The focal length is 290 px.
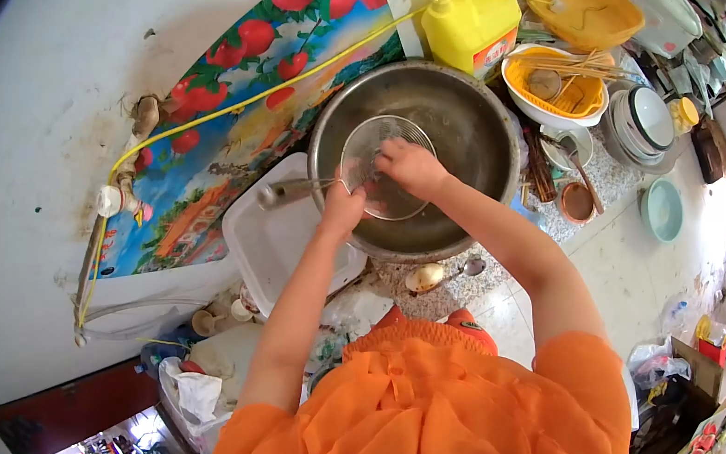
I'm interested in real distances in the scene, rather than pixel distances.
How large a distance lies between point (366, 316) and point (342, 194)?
1.10m

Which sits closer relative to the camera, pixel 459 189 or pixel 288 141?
pixel 459 189

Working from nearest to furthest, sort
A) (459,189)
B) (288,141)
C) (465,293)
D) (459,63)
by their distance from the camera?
(459,189) < (459,63) < (465,293) < (288,141)

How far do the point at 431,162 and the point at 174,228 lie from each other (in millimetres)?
659

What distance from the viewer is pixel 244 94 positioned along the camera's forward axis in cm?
42.4

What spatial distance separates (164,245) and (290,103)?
538mm

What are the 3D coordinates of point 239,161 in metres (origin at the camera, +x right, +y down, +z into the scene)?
(-0.283, -0.155, 0.600)

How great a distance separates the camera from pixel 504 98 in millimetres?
537

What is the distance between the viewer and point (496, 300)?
1.19m

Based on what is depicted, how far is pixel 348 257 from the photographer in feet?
2.07

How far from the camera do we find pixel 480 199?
35.5 centimetres

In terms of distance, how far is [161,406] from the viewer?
2.02 metres

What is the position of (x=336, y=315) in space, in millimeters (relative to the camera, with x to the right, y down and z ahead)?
(-125, 413, 1287)

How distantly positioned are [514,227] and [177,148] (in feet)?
1.84

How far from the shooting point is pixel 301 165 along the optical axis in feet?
2.19

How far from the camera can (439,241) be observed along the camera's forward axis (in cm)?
54.6

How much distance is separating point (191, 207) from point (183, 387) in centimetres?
99.0

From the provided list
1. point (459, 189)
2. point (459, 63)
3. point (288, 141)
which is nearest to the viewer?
point (459, 189)

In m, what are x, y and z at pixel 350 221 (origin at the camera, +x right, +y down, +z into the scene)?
(-0.018, -0.008, 0.392)

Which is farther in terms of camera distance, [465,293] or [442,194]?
[465,293]

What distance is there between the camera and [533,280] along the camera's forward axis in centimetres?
28.9

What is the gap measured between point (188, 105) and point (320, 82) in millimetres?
259
